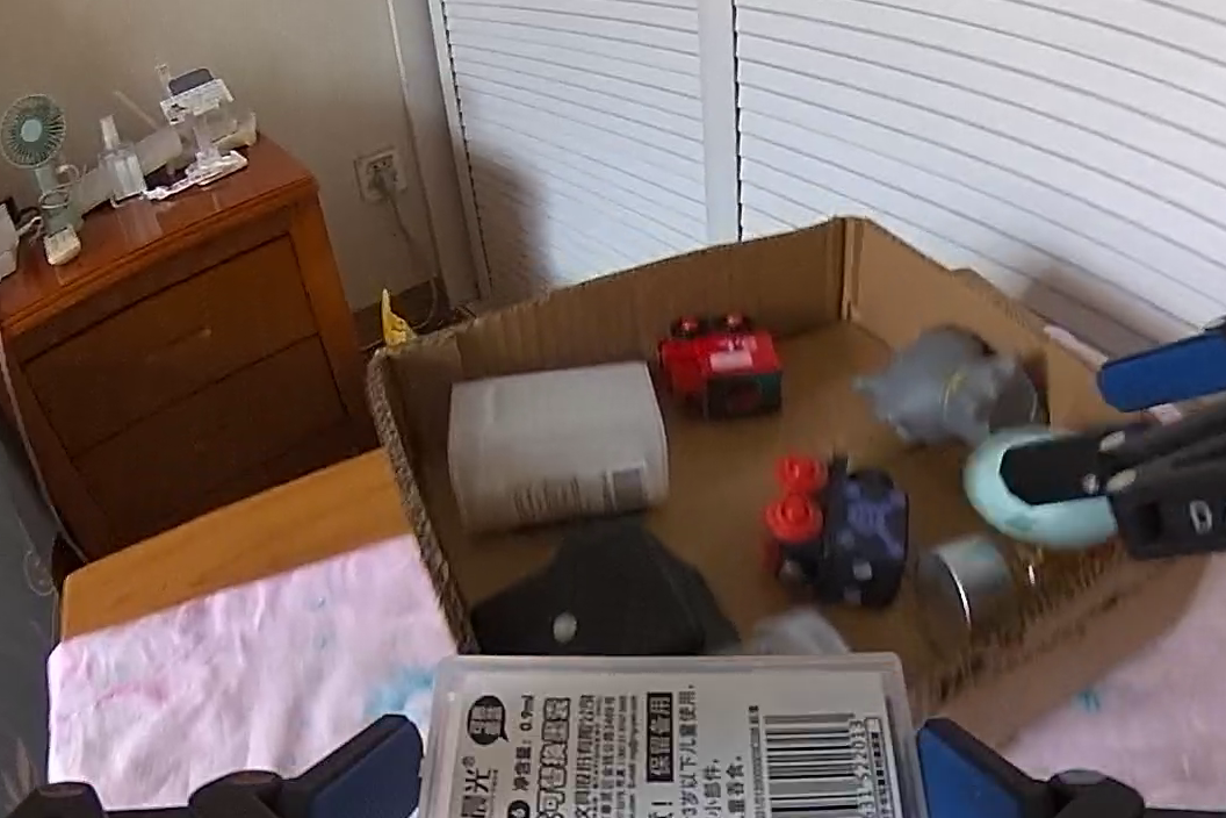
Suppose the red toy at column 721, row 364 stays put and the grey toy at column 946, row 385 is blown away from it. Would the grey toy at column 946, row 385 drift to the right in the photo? yes
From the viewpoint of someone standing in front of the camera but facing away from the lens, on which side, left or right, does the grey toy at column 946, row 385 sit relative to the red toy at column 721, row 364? right
